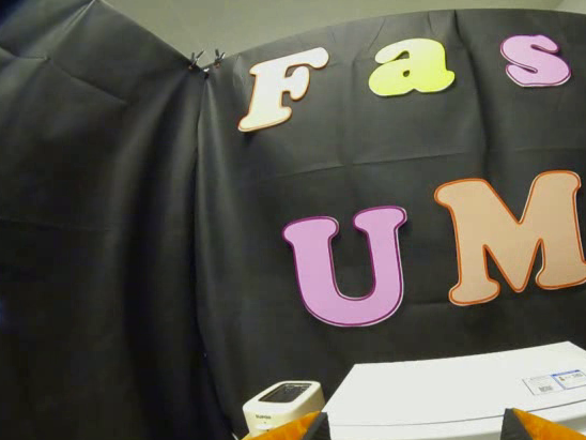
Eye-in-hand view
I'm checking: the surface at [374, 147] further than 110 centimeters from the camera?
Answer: no
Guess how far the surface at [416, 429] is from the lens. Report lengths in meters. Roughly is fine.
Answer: 0.27 meters
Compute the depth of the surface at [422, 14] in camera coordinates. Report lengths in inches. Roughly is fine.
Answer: 33 inches
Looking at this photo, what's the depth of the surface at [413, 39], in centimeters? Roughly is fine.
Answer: 84 centimeters
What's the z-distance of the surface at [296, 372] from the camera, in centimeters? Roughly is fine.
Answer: 78 centimeters
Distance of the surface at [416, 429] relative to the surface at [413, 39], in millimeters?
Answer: 1043 millimeters
